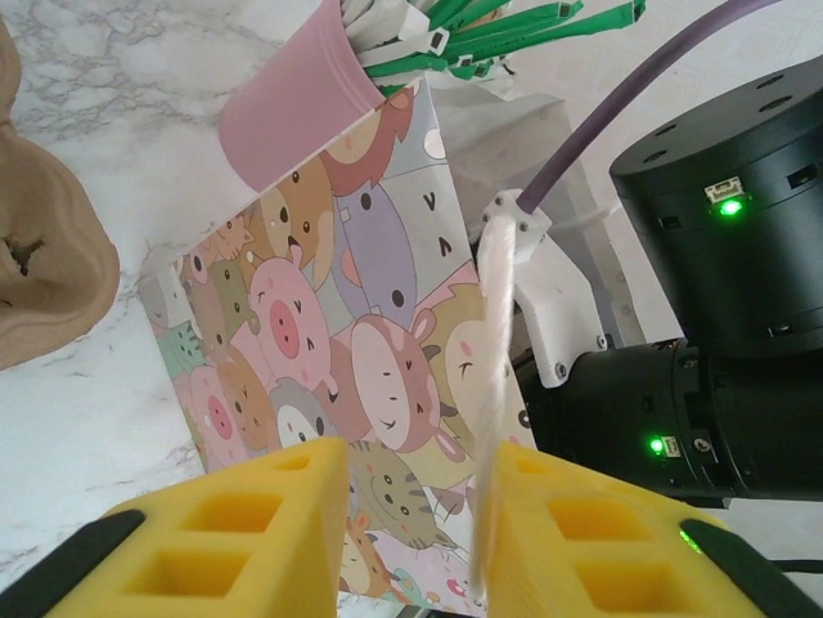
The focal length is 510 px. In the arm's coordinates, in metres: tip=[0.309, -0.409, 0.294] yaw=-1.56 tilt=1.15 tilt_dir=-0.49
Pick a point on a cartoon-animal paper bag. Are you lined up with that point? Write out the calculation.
Cartoon-animal paper bag: at (324, 316)
Spot straight below the gripper: (42, 498)
Offset right in the image: about 0.041 m
Offset up in the image: about 0.068 m
Image right, in the arm's axes = (cos(yaw), sin(yaw)) = (cos(-1.56), sin(-1.56)) = (0.011, -1.000)
Image up, in the arm's axes = (-sin(yaw), cos(yaw)) = (1.000, 0.011)
Move = offset right * image right + offset up * image up = 0.041 * (0.011, -1.000) + 0.068 * (1.000, 0.011) = (0.068, -0.040) m
New position = tip + move = (0.309, -0.409) + (0.068, -0.040) = (0.377, -0.449) m
Length of the move = sqrt(0.068^2 + (-0.040)^2) = 0.079 m
Lined up (within 0.02 m)? 0.079 >= 0.02, so no
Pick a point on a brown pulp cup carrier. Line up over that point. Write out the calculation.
Brown pulp cup carrier: at (58, 256)
Spot straight below the gripper: (42, 498)
Offset right in the image: about -0.037 m (measured in the arm's xy plane; from this camera angle, the point appears right of the landing spot)
Offset up in the image: about 0.112 m
Image right, in the arm's axes = (cos(yaw), sin(yaw)) = (cos(-1.56), sin(-1.56)) = (0.011, -1.000)
Image up, in the arm's axes = (-sin(yaw), cos(yaw)) = (1.000, 0.011)
Move = offset right * image right + offset up * image up = -0.037 * (0.011, -1.000) + 0.112 * (1.000, 0.011) = (0.112, 0.038) m
New position = tip + move = (0.309, -0.409) + (0.112, 0.038) = (0.421, -0.371) m
Length of the move = sqrt(0.112^2 + 0.038^2) = 0.118 m
Lined up before moving (within 0.02 m)? 0.118 >= 0.02, so no
